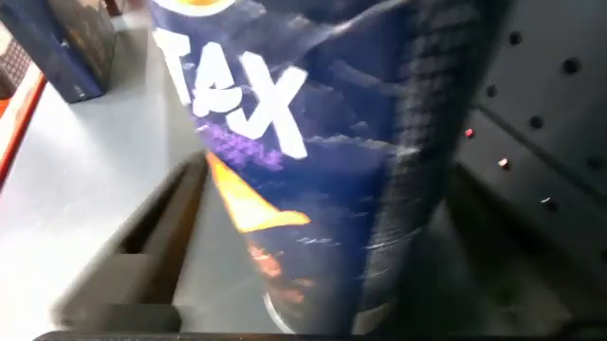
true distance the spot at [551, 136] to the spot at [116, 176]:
275 mm
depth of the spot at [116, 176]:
243 mm
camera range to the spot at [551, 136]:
124 mm
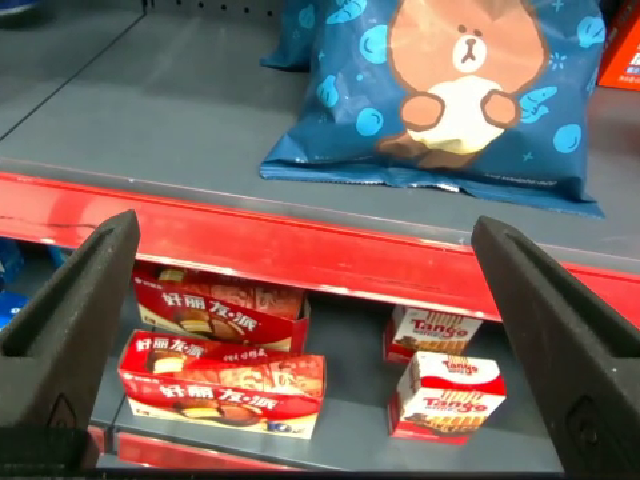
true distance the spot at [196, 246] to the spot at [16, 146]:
137 mm
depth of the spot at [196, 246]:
262 mm
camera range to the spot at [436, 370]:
529 mm
